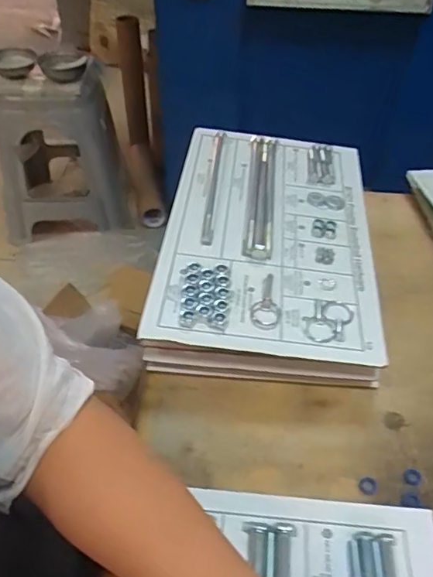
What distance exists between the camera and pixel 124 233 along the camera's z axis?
1796 mm

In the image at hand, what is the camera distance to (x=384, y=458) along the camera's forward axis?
0.44 m

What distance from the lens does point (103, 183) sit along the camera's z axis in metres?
1.66

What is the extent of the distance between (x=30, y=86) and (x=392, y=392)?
141.8 cm

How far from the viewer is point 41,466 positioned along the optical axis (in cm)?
33.0

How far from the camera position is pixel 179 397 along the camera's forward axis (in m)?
0.48

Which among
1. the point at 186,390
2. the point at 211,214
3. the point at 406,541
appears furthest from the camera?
the point at 211,214

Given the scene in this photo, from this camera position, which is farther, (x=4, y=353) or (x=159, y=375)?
(x=159, y=375)

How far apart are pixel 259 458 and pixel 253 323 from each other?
4.76 inches

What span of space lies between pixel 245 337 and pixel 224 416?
0.250ft

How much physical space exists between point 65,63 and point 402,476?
1.51 m

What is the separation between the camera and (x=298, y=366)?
48.1 centimetres

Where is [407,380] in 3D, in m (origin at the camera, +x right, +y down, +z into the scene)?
(0.189, 0.091, 0.504)

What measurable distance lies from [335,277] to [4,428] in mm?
351

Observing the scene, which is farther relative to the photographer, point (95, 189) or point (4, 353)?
point (95, 189)

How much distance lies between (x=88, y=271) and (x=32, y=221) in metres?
0.29

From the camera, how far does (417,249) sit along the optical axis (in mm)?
647

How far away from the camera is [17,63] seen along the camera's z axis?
5.045 ft

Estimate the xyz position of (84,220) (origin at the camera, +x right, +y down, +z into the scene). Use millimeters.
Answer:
(-437, -224, 1747)

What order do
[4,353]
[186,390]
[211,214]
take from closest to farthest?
1. [4,353]
2. [186,390]
3. [211,214]

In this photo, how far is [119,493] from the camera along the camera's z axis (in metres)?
0.32

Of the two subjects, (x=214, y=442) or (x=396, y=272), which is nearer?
(x=214, y=442)

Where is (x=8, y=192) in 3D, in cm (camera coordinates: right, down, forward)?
(-67.1, -30.7, 170.4)
